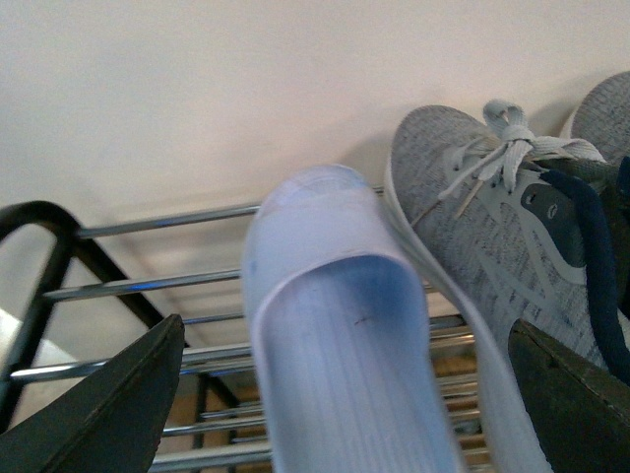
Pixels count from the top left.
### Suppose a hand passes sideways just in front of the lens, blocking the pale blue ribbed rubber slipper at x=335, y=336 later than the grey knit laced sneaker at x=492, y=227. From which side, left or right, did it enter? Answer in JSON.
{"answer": "right"}

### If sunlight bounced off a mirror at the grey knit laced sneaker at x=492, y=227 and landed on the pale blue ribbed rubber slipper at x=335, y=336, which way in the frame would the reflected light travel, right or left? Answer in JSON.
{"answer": "left"}

